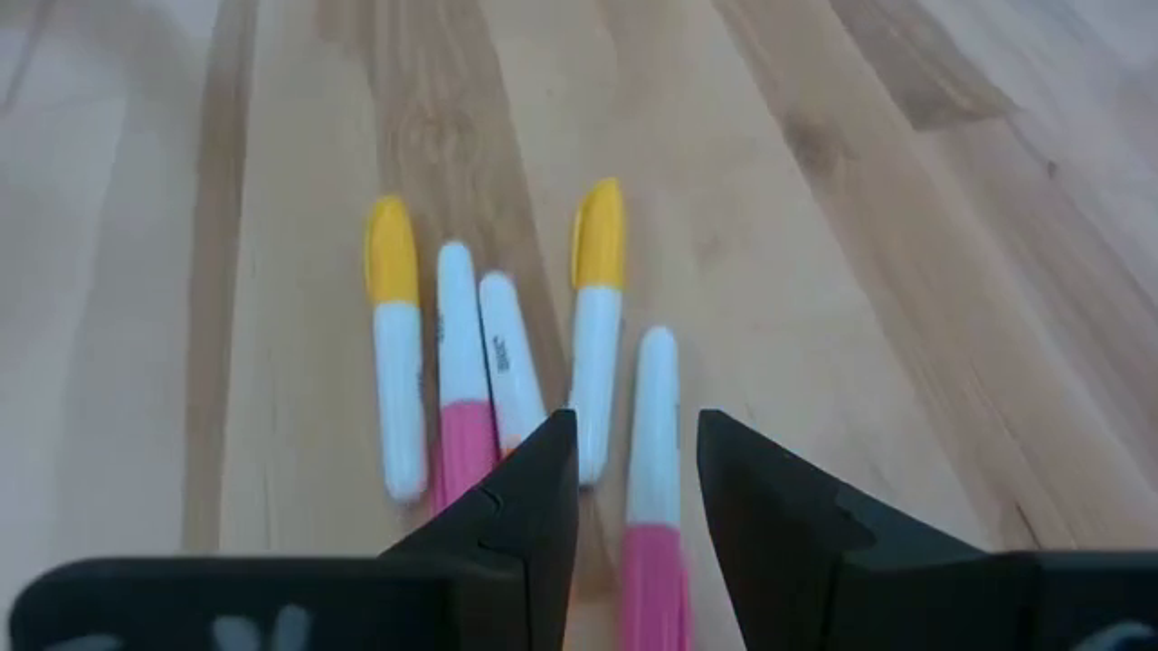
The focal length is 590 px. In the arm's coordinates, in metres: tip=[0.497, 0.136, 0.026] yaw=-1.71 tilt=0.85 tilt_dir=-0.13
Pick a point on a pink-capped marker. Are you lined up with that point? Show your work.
Pink-capped marker: at (657, 606)
Going straight down, the gripper lands at: (627, 470)
Offset right in the image ≈ 0.005 m
Offset up in the image ≈ -0.029 m
Image right, in the arm's axes = (cos(yaw), sin(yaw)) = (cos(-1.71), sin(-1.71)) = (-0.139, -0.990)
Image up, in the arm's axes = (-sin(yaw), cos(yaw)) = (0.990, -0.139)
Move = offset right · image right + offset up · image up = 0.005 · (-0.139, -0.990) + (-0.029) · (0.990, -0.139) = (-0.029, -0.001) m
Goal = tip + move = (0.497, 0.136) + (-0.029, -0.001) = (0.468, 0.135) m
Length of the move = √((-0.029)² + (-0.001)²) = 0.029 m
Lined up (within 0.02 m)? 0.029 ≥ 0.02, so no
